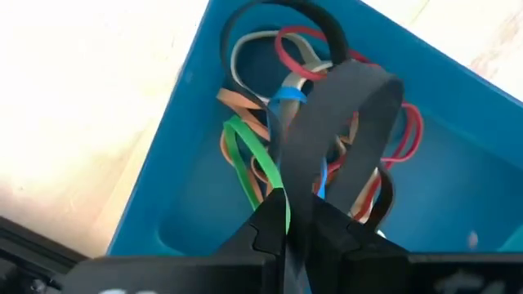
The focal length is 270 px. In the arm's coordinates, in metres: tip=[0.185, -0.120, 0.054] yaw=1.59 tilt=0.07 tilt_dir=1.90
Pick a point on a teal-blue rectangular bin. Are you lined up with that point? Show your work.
Teal-blue rectangular bin: pixel (460, 180)
Where the gripper would land: (273, 147)
Gap right in the picture ≈ 0.130 m
Gap up in the picture ≈ -0.024 m
Picture right, in the arm's axes = (cos(yaw), sin(yaw)) = (cos(1.59), sin(1.59)) = (-0.019, 1.000)
Picture up, in the arm's axes = (-sin(yaw), cos(yaw)) = (-1.000, -0.019)
Move = gap right * picture right + gap up * picture up = 0.130 * (-0.019, 1.000) + (-0.024) * (-1.000, -0.019) = (0.022, 0.130) m
Target = tip + move = (0.185, -0.120) + (0.022, 0.130) = (0.207, 0.010) m
Distance to move = sqrt(0.022^2 + 0.130^2) = 0.132 m
Lined up (within 0.02 m)? 0.132 >= 0.02, so no
